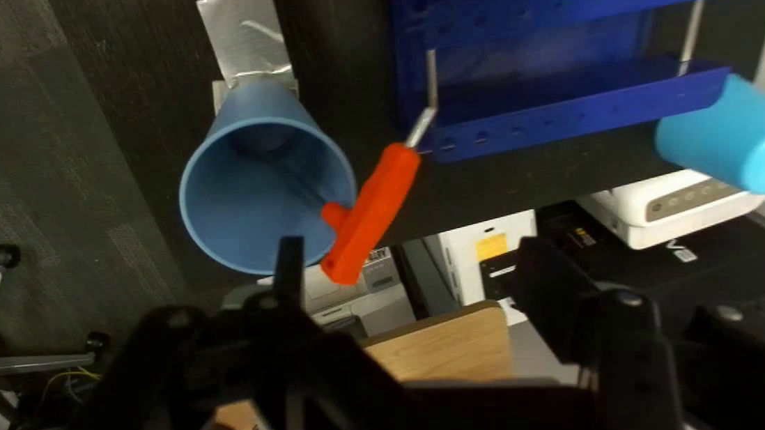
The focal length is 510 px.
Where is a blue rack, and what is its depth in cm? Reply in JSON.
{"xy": [549, 76], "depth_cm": 36.1}
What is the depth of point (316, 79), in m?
0.35
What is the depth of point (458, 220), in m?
0.42
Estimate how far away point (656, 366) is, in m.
0.09
